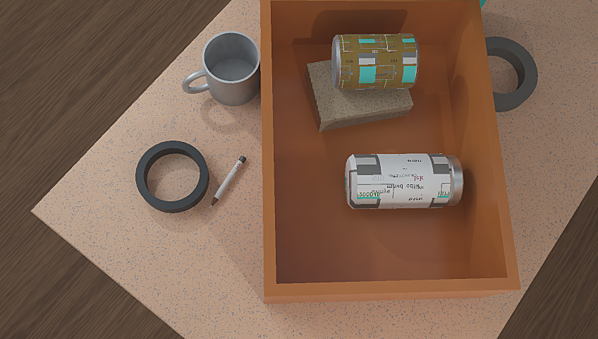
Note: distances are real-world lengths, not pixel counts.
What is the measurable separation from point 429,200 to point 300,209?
0.177m

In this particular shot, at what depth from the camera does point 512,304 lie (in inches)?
30.81

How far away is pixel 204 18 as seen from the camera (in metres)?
1.619

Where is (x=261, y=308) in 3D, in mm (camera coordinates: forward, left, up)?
(759, 49, -185)

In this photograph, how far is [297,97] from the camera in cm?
85.0

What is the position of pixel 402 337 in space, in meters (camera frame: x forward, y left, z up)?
(0.760, -0.138, -0.224)

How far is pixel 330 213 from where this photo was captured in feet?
2.627

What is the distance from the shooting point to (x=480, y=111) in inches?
29.41

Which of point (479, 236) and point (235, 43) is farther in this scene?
point (235, 43)

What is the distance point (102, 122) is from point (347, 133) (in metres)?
0.896

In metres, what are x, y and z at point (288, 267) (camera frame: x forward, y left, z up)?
(0.775, 0.015, -0.133)

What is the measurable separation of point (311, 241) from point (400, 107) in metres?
0.228

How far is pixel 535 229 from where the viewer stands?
2.679 ft

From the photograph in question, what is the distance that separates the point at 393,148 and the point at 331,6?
220 millimetres

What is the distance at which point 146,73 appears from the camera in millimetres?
1557

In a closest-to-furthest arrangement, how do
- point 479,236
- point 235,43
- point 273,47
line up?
point 479,236 → point 235,43 → point 273,47

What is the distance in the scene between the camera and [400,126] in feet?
2.777

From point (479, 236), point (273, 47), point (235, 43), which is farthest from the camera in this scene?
point (273, 47)

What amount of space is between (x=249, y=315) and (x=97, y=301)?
0.757 meters

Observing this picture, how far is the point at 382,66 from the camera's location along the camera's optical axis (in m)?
0.750

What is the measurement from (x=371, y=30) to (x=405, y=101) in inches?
4.76
